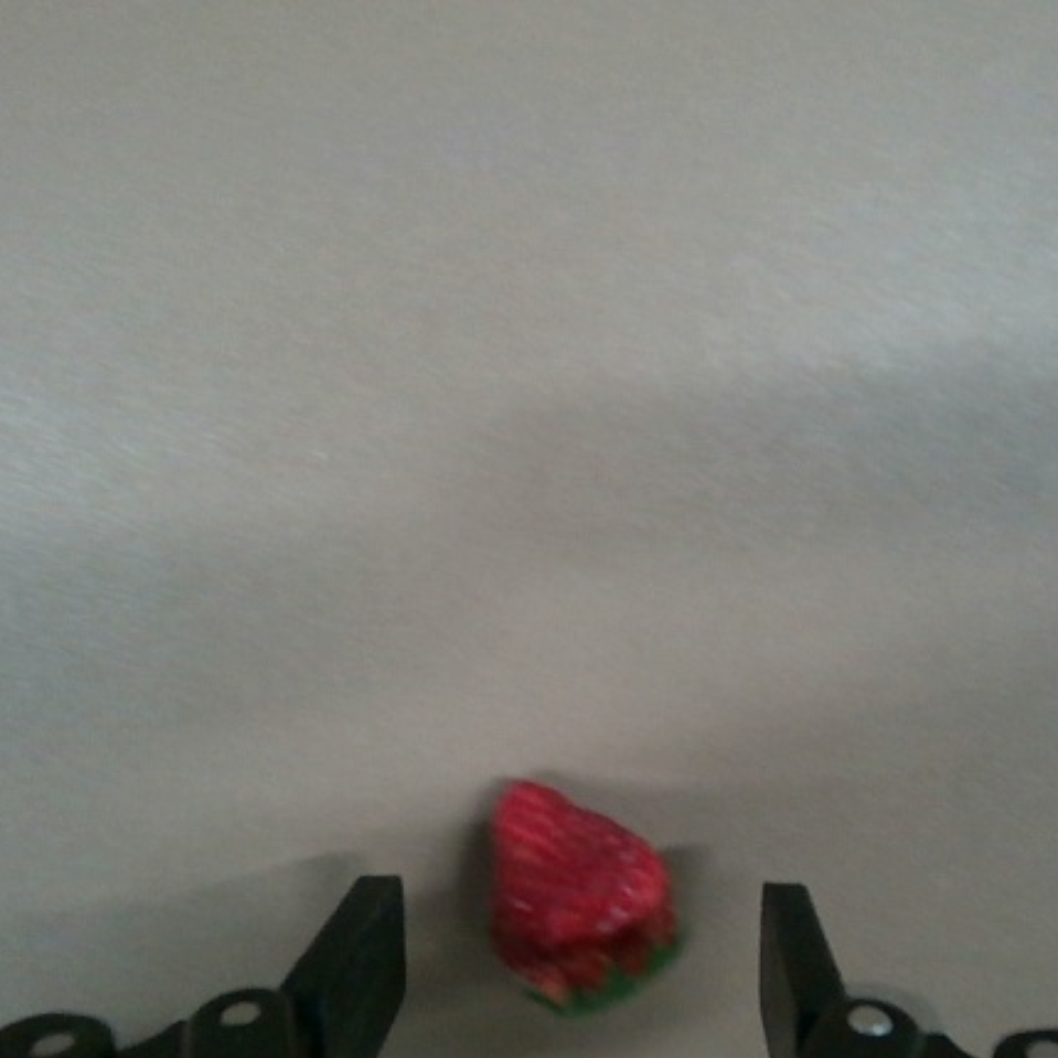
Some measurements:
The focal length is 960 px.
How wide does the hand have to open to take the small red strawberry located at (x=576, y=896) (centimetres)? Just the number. 3.1
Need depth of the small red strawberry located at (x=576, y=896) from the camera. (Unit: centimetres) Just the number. 15.4
